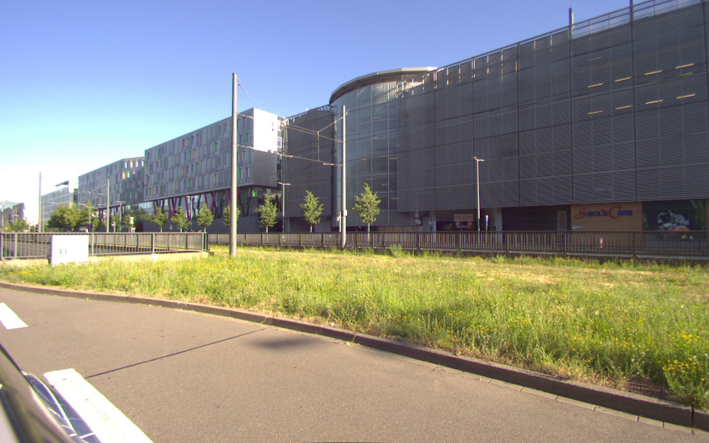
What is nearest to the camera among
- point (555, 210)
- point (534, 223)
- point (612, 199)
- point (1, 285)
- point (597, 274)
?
point (1, 285)

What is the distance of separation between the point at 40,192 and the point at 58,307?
58097mm

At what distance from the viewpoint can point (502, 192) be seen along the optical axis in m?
43.9

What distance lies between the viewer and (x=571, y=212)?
42853 millimetres

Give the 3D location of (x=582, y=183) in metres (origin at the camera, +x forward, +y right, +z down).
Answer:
(38.67, 24.50, -3.74)

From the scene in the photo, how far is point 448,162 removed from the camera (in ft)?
162

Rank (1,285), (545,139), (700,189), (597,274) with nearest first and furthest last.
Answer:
1. (1,285)
2. (597,274)
3. (700,189)
4. (545,139)

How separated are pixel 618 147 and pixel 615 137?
38.8 inches

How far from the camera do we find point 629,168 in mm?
35836

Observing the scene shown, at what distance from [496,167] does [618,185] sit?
12.2 metres

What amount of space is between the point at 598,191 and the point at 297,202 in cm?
4656

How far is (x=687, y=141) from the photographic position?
33095mm

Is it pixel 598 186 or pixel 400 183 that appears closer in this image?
pixel 598 186

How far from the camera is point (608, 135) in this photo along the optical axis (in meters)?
37.5

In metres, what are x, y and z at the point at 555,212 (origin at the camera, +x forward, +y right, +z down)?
(43.95, 24.70, -0.85)

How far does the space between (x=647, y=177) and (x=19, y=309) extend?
4487 centimetres

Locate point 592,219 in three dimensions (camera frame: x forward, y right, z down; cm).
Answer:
(3829, 2525, -11)

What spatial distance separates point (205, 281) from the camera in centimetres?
970

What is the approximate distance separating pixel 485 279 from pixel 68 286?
11.5m

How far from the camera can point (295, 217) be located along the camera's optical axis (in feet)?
225

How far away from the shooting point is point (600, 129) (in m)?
37.9

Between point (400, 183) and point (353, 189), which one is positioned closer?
point (400, 183)

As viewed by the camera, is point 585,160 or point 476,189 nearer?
point 585,160
